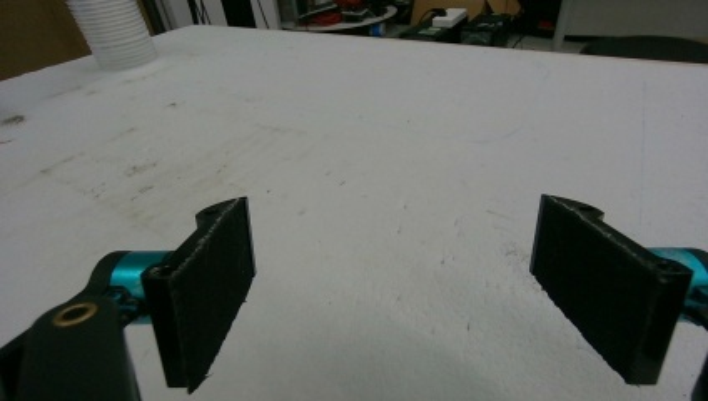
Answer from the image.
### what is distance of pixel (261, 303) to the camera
Roughly 15.4 centimetres.

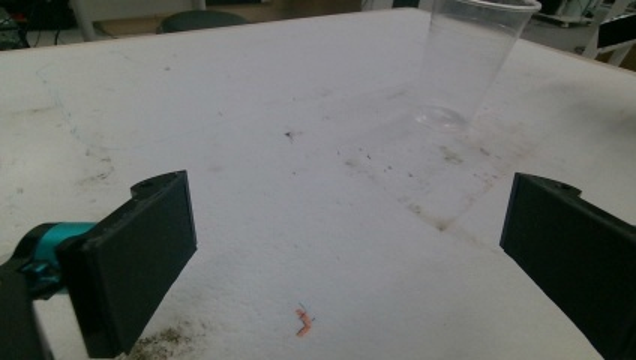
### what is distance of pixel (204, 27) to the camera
Roughly 109.1 centimetres.

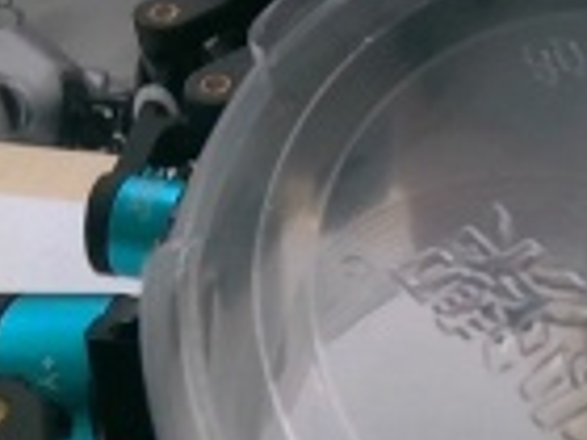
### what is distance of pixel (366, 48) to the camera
Roughly 8.1 centimetres.

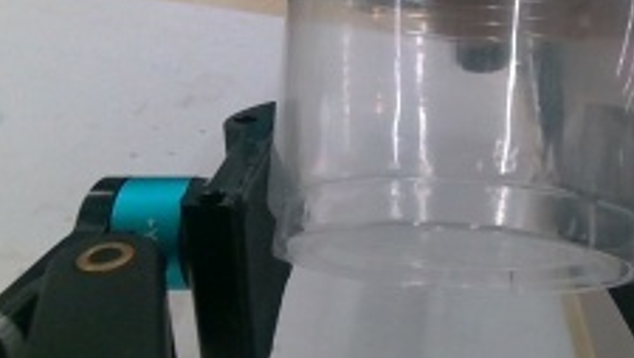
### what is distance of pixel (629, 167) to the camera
Roughly 7.3 centimetres.

